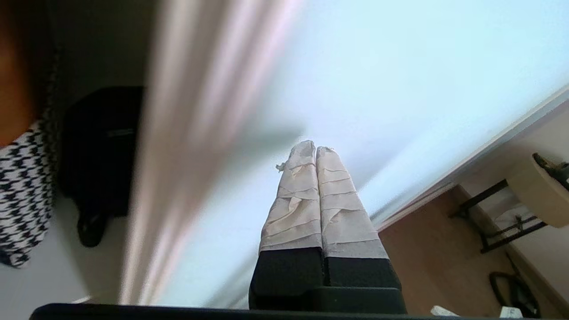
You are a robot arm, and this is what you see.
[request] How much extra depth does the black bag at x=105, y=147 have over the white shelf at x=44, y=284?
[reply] About 11.8 cm
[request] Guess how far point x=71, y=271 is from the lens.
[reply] About 45.1 cm
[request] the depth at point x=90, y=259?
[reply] About 47.3 cm
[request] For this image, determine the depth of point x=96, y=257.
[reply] About 47.9 cm
